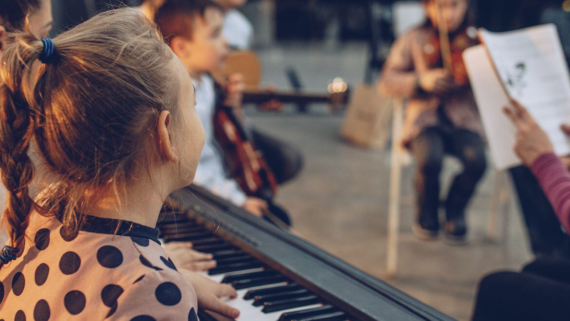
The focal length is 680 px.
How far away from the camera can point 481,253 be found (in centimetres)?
322

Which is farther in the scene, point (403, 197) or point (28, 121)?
point (403, 197)

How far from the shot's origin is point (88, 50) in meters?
0.80

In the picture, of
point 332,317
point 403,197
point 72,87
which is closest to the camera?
point 72,87

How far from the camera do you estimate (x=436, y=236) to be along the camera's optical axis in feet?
10.8

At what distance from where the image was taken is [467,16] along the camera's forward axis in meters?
3.08

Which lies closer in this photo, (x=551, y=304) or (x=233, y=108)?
(x=551, y=304)

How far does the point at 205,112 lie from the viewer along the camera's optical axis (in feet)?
7.21

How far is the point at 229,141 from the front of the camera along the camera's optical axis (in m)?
2.28

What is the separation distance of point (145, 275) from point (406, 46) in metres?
2.65

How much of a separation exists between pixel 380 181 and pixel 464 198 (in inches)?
42.7

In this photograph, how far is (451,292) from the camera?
9.18 feet

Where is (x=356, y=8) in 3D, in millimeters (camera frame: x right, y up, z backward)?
(675, 1434, -6402)

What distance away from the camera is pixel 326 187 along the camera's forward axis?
4107 mm

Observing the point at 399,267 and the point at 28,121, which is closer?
the point at 28,121

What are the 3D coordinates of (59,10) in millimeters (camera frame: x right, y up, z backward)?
(-2220, 1474, -6772)

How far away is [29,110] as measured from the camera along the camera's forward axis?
80 centimetres

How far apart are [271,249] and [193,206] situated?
0.27 m

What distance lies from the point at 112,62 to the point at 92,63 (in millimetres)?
22

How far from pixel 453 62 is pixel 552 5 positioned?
12.0 feet

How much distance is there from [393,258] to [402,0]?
3.99 meters

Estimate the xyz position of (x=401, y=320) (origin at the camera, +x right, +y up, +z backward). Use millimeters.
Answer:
(175, -238, -1019)

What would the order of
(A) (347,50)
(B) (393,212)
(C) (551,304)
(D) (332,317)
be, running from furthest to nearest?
(A) (347,50) > (B) (393,212) > (C) (551,304) > (D) (332,317)
